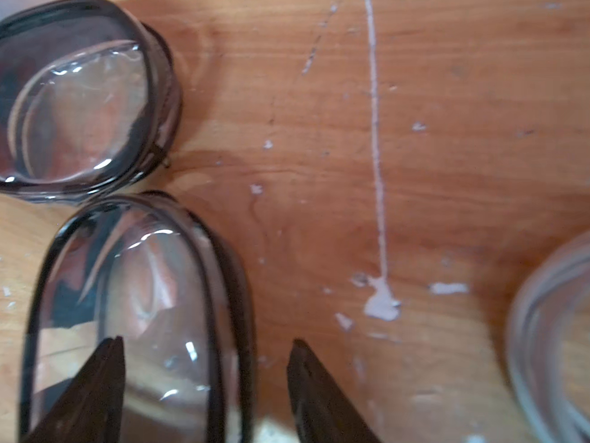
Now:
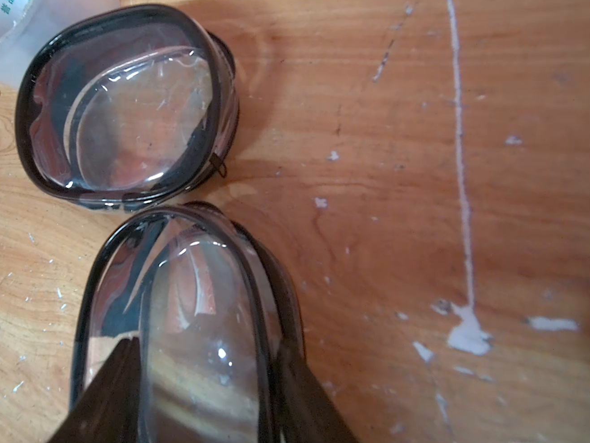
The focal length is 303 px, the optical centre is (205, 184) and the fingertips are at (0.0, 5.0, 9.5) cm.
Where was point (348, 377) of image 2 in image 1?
[279, 351]
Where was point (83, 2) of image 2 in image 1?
out of view
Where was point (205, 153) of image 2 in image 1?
[142, 144]
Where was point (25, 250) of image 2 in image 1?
out of view
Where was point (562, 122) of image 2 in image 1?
[457, 109]
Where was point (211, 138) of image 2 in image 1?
[148, 129]
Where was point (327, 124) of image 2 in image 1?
[262, 115]
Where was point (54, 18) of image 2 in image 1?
out of view
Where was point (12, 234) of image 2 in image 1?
out of view
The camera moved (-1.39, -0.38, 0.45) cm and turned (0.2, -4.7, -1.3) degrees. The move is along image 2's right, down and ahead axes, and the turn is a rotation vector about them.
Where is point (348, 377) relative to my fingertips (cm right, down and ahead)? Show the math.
Same point in image 1: (279, 351)
Lens distortion: small
With the camera's turn undone = (279, 351) rotated by (-0.2, 4.7, 1.3) degrees = (302, 358)
Shift in x = 302 − 348 = -46 px
Pixels from centre = 302 − 205 = 97 px
Depth = (focal length × move right − pixels from centre × move ahead) / shift = (303 × (-1.39) − 97 × 0.45) / (-46) = (-421.17 − 43.65) / (-46) = -464.82 / (-46) = 10.1 cm
Right of the camera ≈ 4.8 cm
Down from the camera ≈ 6.1 cm
From the fingertips = (right, down, depth) − fingertips = (4.8, 6.1, 10.1) − (0.0, 5.0, 9.5) = (4.8, 1.1, 0.6) cm
Between the fingers? maybe
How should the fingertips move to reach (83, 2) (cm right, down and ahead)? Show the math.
Same point in image 1: out of view, so can't triangulate
Estimated depth ≈ 16.3 cm
Right of the camera ≈ -6.6 cm
Down from the camera ≈ -9.1 cm
From the fingertips = (right, down, depth) − fingertips = (-6.6, -9.1, 16.3) − (0.0, 5.0, 9.5) = (-6.6, -14.1, 6.8) cm
Between the fingers? no
